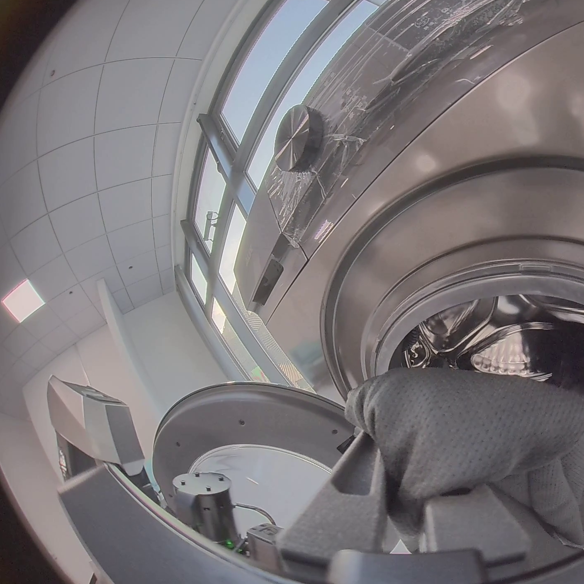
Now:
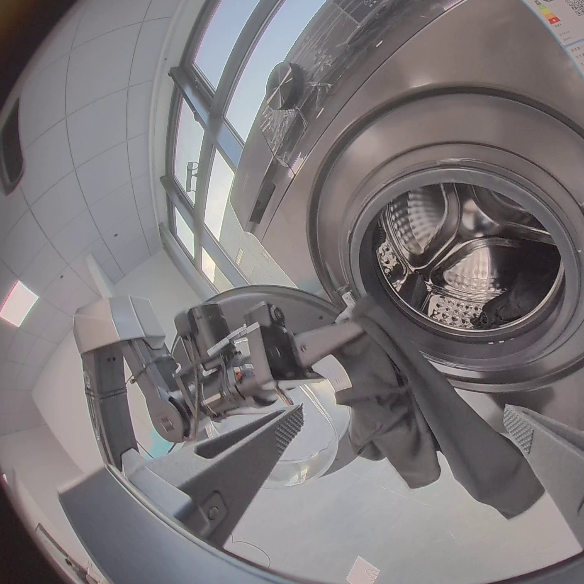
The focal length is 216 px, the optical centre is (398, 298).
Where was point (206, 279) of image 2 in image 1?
[215, 329]
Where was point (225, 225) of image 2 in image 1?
[239, 279]
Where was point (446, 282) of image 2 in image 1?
[474, 366]
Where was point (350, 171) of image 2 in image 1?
[383, 263]
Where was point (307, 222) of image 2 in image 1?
[322, 318]
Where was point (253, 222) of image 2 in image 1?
[256, 302]
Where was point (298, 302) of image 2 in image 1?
[306, 411]
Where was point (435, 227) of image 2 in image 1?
[466, 309]
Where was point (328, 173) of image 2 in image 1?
[352, 261]
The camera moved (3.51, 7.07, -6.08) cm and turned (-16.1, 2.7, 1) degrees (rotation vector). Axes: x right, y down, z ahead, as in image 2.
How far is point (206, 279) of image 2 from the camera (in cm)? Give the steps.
Match in image 1: (215, 329)
Lens distortion: too large to triangulate
Estimated depth ≈ 292.9 cm
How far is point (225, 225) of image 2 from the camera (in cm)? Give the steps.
Match in image 1: (239, 279)
Lens distortion: too large to triangulate
Estimated depth ≈ 180.8 cm
